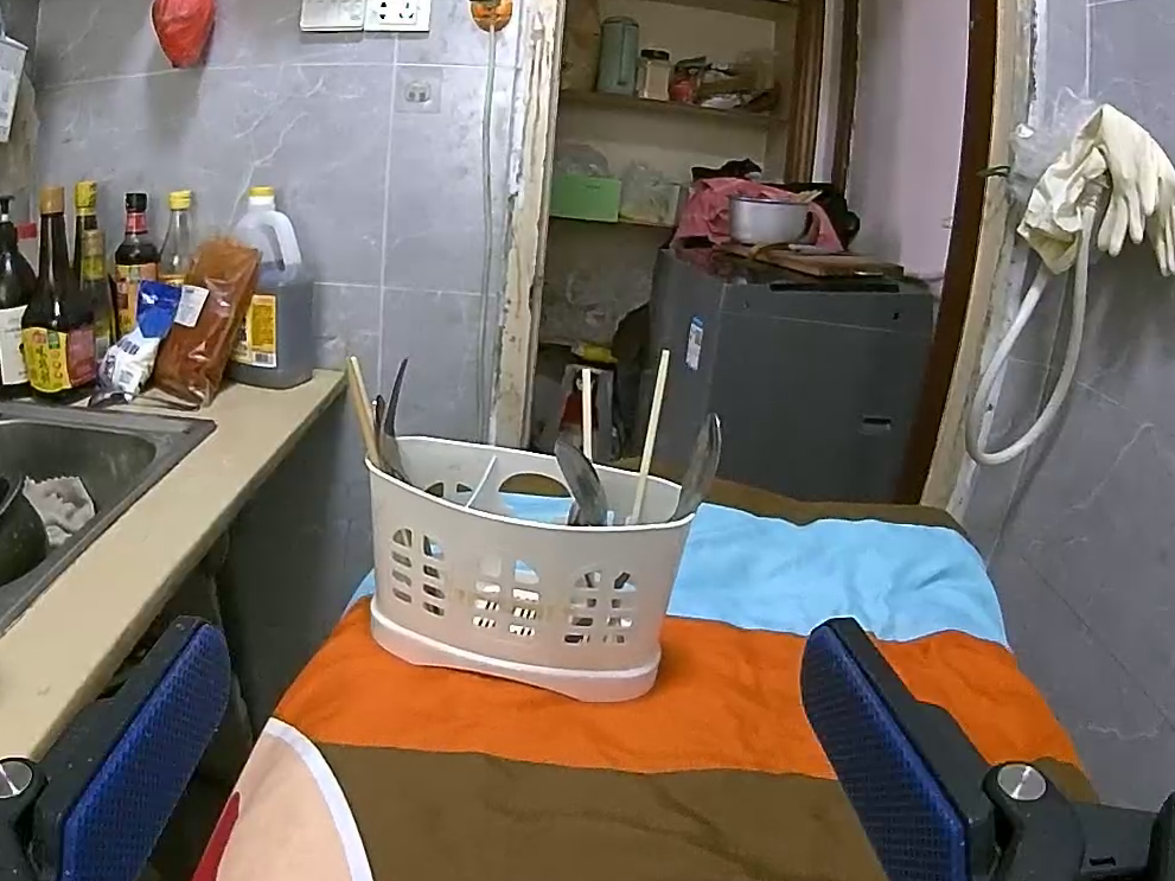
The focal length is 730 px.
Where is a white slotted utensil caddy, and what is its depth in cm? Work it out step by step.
Location: (529, 585)
Opposite edges: (375, 538), (669, 598)
Size in pixels = √((669 − 375)² + (598 − 538)²) = 300 px
Real size ≈ 17.6 cm
Depth = focal length × real size / size in pixels = 730 × 17.6 / 300 = 42.8 cm
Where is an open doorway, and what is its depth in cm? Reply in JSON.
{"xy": [754, 99], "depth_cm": 204.5}
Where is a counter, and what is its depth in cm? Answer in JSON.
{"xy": [55, 668], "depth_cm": 38.3}
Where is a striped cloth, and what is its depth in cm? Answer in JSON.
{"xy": [624, 834], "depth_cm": 32.2}
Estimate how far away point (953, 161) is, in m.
1.255
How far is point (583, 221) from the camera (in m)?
2.037
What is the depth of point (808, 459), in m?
1.425
